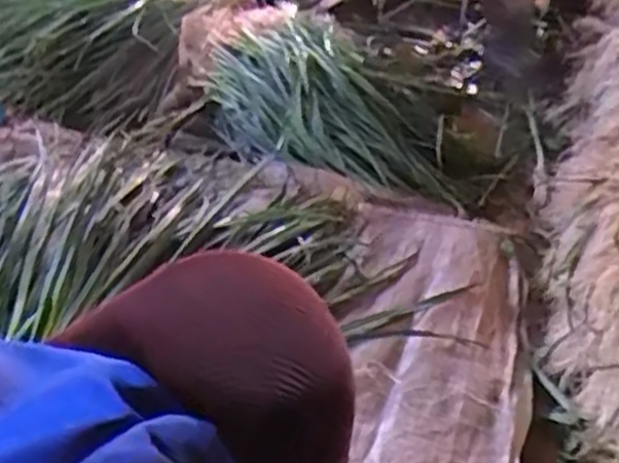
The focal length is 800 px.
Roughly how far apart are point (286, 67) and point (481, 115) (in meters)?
0.412

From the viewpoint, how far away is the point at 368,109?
4.201ft

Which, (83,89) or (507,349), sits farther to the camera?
(83,89)

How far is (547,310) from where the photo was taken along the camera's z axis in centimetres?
106.3

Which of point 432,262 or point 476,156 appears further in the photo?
point 476,156

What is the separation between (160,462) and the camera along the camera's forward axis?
1.049 ft

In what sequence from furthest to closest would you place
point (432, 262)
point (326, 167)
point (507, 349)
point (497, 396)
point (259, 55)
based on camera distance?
point (259, 55) > point (326, 167) > point (432, 262) > point (507, 349) > point (497, 396)

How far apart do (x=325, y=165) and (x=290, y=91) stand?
0.156 metres

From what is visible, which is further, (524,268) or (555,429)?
(524,268)

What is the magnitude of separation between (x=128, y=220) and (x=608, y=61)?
0.757 m

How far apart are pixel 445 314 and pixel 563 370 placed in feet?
0.506

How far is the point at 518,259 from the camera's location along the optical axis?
1.138 meters

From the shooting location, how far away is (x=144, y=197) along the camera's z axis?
44.78 inches

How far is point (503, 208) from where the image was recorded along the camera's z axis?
1293mm

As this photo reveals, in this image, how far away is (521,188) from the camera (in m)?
1.306

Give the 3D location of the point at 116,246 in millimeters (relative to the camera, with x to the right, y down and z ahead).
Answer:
(-246, 20, 1016)

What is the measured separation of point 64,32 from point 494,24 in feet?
2.973

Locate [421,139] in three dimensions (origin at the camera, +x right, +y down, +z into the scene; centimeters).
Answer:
(18.1, -15.0, 128.7)

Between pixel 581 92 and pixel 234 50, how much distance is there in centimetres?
60.6

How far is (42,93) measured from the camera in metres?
1.358

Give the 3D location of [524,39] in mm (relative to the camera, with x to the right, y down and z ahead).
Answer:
(450, -402, 1651)

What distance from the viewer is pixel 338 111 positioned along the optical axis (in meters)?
1.273

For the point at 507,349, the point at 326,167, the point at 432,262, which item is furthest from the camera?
the point at 326,167
